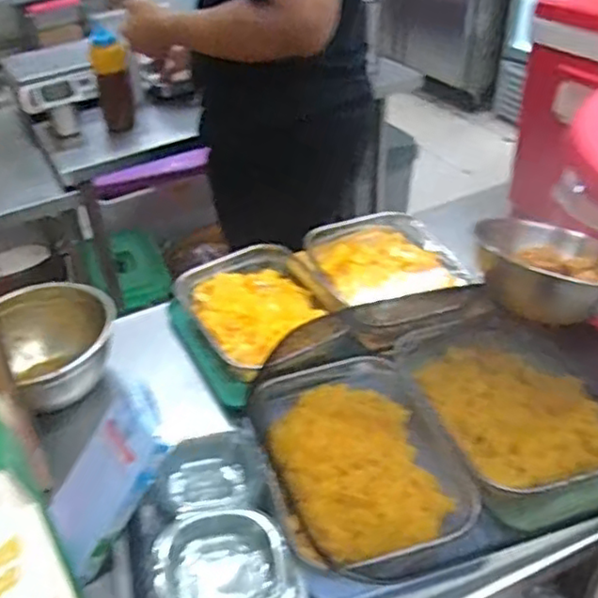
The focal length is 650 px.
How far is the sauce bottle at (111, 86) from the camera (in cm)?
159.3
